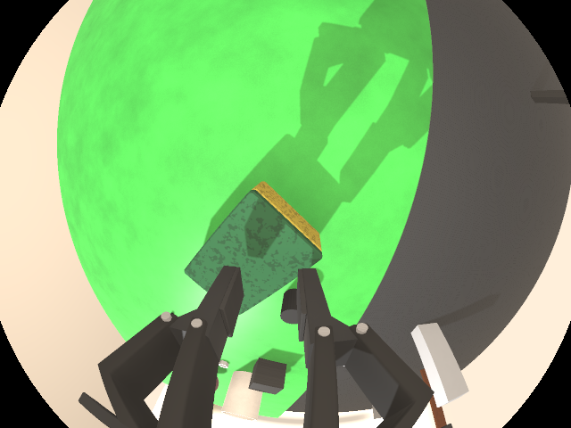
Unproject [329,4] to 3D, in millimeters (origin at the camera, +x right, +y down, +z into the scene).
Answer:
(35, -168, 81)

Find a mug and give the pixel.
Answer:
(242, 398)

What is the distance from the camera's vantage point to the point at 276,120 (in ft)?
0.404

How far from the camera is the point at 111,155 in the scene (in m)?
0.144

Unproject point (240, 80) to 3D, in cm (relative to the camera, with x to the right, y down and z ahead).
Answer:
(-3.3, -9.9, 11.4)

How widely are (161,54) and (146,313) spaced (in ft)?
1.221

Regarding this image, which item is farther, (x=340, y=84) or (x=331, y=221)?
(x=331, y=221)

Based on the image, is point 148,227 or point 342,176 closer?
point 342,176

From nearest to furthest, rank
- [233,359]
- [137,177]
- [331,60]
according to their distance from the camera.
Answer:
[331,60]
[137,177]
[233,359]

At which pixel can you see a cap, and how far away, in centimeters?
[289,307], 15.0 centimeters

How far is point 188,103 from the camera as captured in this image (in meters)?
0.122

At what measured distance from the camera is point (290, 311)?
0.485 feet

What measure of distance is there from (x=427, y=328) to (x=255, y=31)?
1.986 metres

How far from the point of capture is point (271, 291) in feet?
0.433

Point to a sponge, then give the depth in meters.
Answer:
(258, 246), 0.120 meters

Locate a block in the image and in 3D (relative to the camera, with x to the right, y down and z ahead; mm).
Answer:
[268, 376], at (-25, 238, 205)

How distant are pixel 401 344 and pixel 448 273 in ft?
2.939

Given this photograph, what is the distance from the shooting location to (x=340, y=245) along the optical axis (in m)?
0.152

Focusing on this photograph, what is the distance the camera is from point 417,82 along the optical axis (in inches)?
3.84

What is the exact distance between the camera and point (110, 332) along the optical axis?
38.6 cm

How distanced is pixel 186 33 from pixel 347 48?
0.140 m
